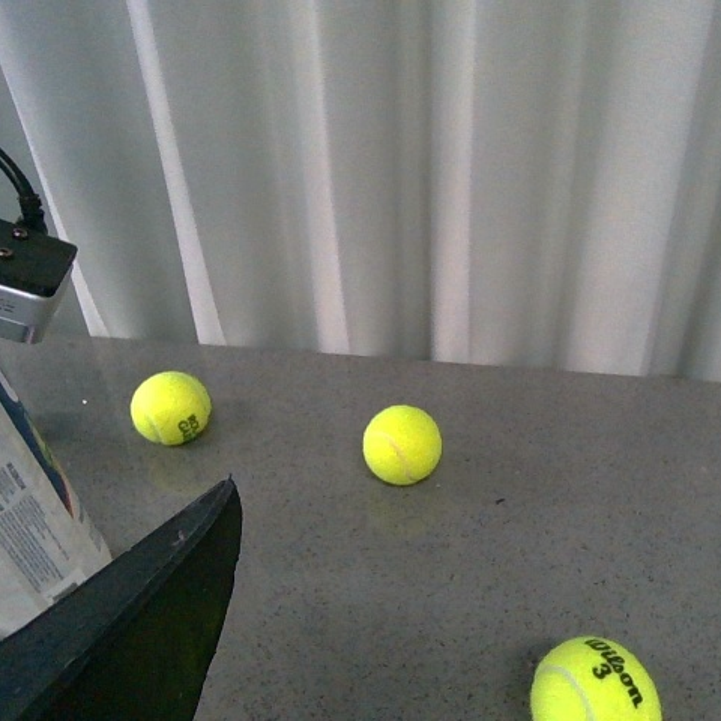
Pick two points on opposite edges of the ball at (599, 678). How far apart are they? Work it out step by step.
Physical span: about 6.3 cm
Endpoints: (533, 678), (651, 678)
Span in pixels = 651 - 533 = 118 px
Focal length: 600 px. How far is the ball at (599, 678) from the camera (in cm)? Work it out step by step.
Depth = focal length * physical span / span in pixels = 600 * 6.3 / 118 = 32.0 cm
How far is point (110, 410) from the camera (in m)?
0.63
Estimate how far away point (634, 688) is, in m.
0.31
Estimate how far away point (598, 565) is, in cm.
45.3
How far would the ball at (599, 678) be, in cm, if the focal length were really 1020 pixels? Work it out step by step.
Depth = focal length * physical span / span in pixels = 1020 * 6.3 / 118 = 54.5 cm
